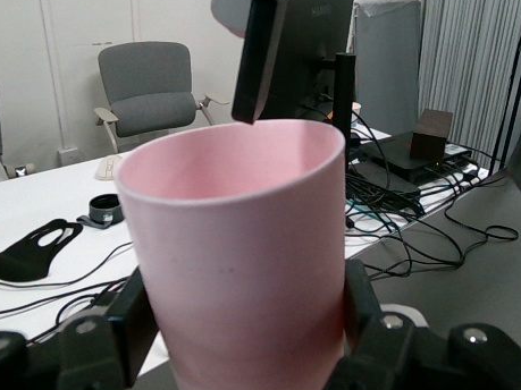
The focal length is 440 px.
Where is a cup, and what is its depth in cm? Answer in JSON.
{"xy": [243, 243], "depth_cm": 9.8}
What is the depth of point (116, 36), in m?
2.17
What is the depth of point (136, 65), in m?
2.08
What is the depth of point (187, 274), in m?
0.10
